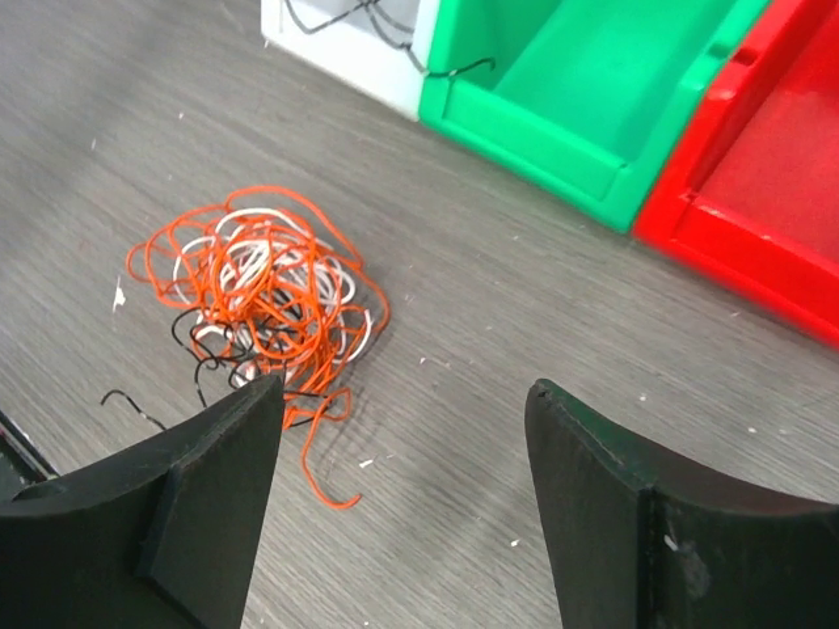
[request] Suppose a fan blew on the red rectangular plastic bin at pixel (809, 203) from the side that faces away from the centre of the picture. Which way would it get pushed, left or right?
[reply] left
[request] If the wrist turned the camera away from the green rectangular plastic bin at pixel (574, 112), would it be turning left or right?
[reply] left
